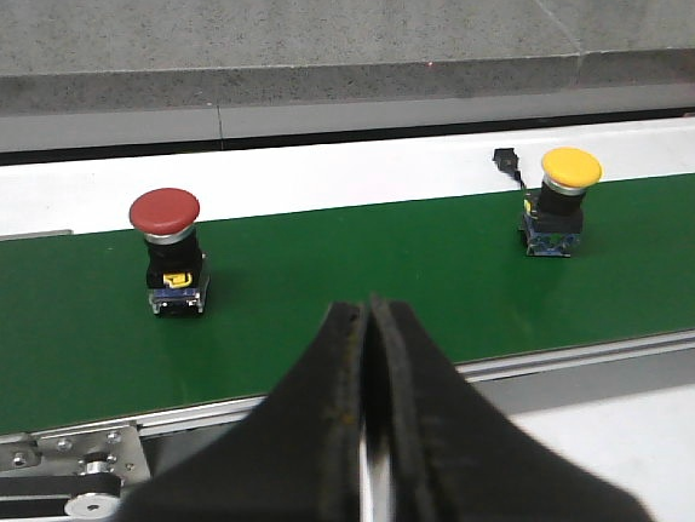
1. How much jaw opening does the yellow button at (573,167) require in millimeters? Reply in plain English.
It measures about 37 mm.
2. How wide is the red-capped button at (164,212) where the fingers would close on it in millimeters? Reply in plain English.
Somewhere near 37 mm.
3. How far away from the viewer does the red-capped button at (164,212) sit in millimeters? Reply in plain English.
It's roughly 331 mm from the lens.
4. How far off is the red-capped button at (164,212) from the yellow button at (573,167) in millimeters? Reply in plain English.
Estimated: 257 mm.
